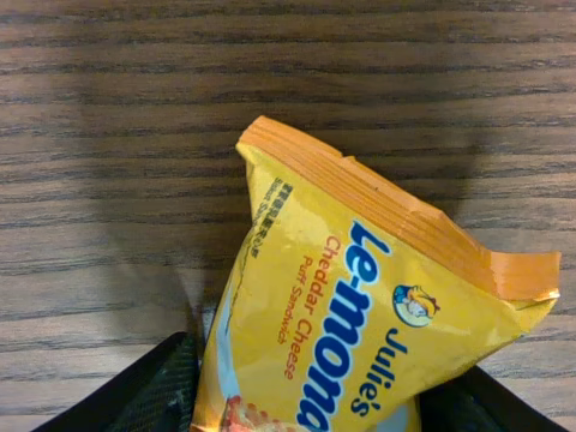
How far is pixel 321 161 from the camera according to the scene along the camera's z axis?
7.1 centimetres

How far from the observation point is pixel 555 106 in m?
0.084

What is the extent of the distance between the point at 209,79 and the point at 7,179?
0.050 meters

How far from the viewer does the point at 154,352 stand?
81 mm

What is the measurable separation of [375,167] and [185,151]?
42 mm

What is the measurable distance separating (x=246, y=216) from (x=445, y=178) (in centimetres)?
4.7

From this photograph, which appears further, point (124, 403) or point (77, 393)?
point (77, 393)

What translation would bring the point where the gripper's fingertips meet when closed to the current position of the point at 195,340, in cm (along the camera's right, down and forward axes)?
(-2.6, -0.2, 0.4)

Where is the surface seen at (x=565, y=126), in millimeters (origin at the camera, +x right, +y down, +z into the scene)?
(63, -20, 85)

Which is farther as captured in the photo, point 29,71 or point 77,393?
point 77,393

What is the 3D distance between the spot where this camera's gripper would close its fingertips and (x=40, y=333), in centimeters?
6.6

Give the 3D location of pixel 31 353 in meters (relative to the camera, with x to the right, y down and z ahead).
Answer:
(-0.066, 0.035, 0.102)

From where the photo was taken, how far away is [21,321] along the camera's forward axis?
99 millimetres

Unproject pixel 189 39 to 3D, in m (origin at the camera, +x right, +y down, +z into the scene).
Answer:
(-0.020, -0.035, 0.079)

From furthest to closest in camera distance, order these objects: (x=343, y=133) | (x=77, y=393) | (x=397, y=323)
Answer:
(x=77, y=393), (x=343, y=133), (x=397, y=323)

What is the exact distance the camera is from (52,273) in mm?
95

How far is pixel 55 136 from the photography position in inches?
3.32

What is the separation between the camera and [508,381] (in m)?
0.108

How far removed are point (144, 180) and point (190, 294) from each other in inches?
1.17

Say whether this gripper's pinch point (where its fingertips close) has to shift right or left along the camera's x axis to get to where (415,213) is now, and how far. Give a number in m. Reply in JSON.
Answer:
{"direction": "right", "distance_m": 0.019}

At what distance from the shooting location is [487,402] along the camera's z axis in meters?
0.061

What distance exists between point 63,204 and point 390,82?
0.077m

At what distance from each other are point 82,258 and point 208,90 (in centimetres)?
5.0

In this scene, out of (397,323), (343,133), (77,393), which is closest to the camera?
(397,323)

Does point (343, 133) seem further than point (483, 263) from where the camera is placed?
Yes

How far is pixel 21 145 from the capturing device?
0.085m
